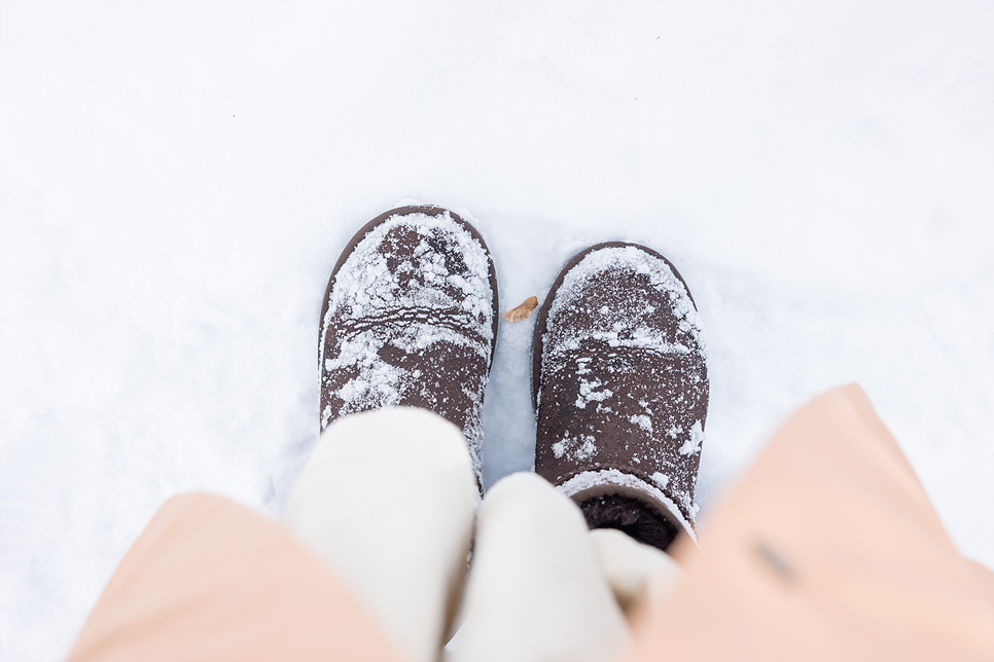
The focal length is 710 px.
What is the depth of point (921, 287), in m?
0.46
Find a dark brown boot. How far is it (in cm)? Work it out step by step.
Position in the image: (623, 392)
Edge pixels: (608, 244), (635, 538)
Size in the image = √((635 − 608)² + (538 − 244)²) = 295 px
True size ≈ 18.5 cm
Distance = focal length × true size / size in the image = 710 × 18.5 / 295 = 44.5 cm
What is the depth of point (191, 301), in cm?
44.1
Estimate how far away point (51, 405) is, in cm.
44.2
